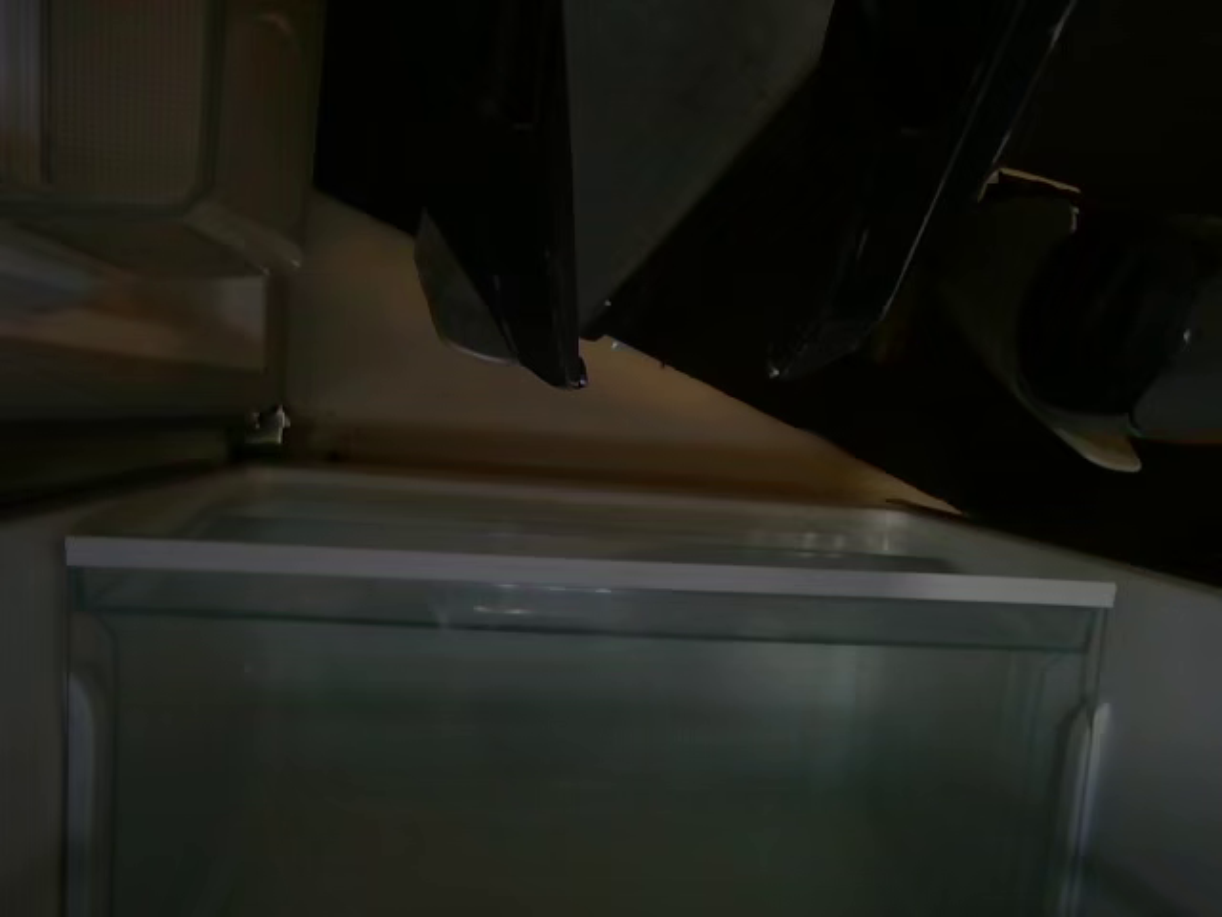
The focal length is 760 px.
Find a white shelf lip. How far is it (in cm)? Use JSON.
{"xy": [86, 549], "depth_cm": 27.4}
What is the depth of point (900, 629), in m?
0.340
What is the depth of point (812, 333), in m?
0.089
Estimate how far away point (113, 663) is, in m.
0.292
